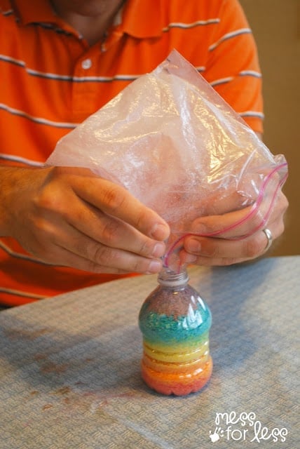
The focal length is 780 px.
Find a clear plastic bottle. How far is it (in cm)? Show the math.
Position in the image: (175, 337)
Edge pixels: (172, 272), (178, 394)
Span in pixels = √((178 − 172)² + (394 − 272)²) = 122 px
Physical span ≈ 11.6 cm
Depth = focal length × physical span / span in pixels = 780 × 11.6 / 122 = 74.2 cm
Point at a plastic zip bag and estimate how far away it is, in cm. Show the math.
Position in the image: (179, 151)
Edge pixels: (90, 116), (275, 196)
Span in pixels = √((275 − 90)² + (196 − 116)²) = 202 px
Physical span ≈ 18.7 cm
Depth = focal length × physical span / span in pixels = 780 × 18.7 / 202 = 72.2 cm
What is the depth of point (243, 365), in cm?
78.3
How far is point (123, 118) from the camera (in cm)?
73.1
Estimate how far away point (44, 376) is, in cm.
78.4
